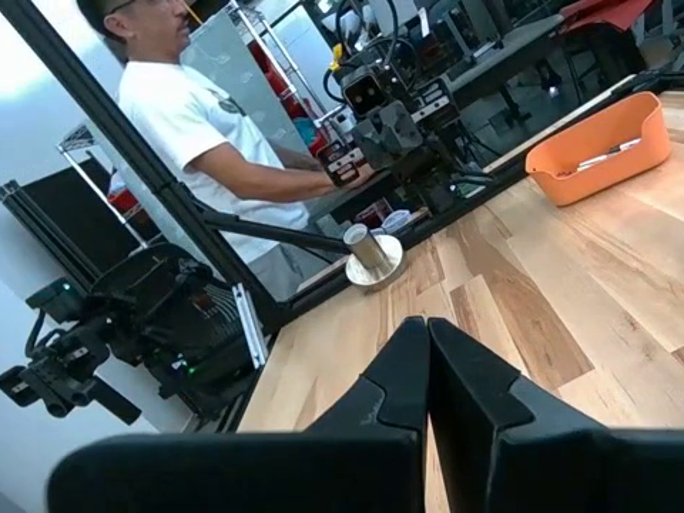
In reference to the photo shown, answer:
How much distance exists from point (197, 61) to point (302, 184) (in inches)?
62.08

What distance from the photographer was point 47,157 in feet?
9.40

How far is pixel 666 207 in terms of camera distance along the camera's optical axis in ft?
1.34

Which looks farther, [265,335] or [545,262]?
[265,335]

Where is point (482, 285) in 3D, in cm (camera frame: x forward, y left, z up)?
(50.9, -15.8, -3.3)

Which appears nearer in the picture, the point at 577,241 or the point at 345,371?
the point at 577,241

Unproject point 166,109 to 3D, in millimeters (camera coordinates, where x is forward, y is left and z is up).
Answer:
(971, 352, 297)

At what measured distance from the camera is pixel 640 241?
39.1cm

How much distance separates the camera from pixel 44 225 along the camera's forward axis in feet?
8.61

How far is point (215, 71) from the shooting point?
2.26m

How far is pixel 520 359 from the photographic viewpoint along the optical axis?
0.37 m

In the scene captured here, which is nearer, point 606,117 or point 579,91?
point 606,117

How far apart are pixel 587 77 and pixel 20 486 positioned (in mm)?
4337

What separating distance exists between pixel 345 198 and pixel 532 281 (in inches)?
33.18

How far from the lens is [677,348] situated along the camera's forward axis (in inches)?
10.96

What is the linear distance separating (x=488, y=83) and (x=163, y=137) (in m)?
0.73

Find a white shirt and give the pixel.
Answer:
[210, 130]

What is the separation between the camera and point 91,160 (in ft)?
9.71
